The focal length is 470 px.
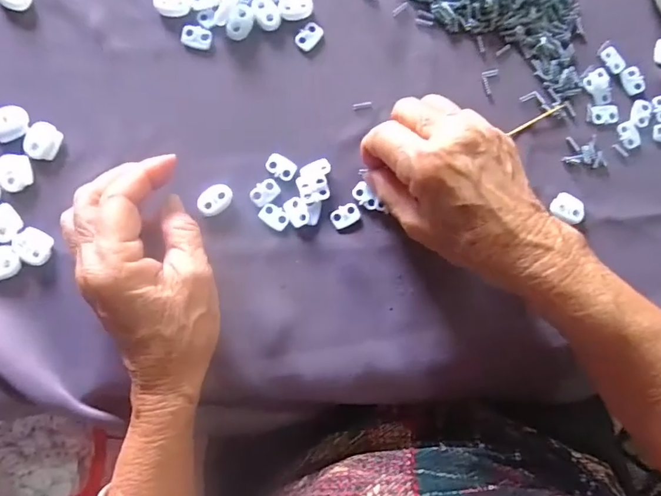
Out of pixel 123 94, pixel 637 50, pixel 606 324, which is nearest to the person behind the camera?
pixel 606 324

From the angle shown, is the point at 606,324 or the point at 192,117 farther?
the point at 192,117

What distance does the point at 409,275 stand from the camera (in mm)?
305

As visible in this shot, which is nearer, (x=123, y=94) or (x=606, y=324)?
(x=606, y=324)

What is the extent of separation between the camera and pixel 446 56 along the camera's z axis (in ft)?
1.047

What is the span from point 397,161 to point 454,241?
52mm

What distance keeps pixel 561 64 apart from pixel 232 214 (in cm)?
24.4

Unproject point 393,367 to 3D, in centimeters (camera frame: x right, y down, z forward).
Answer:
(4.1, 7.7, 30.2)

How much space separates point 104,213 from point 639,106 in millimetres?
350

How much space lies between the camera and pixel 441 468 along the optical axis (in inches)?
12.08

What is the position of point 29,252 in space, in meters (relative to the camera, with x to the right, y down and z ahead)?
(-0.180, 0.003, 0.281)

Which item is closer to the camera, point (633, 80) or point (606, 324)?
point (606, 324)

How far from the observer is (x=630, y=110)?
1.067 ft

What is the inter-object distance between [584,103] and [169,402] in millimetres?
327

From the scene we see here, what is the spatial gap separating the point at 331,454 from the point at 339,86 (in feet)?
0.842

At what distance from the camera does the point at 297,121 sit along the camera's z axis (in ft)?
1.006

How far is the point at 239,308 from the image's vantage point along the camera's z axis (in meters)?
0.294

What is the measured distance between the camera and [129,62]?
29.9 centimetres

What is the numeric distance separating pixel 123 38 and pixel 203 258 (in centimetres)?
15.7

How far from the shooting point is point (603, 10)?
1.081 ft

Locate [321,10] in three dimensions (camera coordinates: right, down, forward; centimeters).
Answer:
(-0.6, -15.7, 31.2)

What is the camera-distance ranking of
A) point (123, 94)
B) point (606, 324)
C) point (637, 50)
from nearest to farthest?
point (606, 324) < point (123, 94) < point (637, 50)

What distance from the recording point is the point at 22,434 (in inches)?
20.41
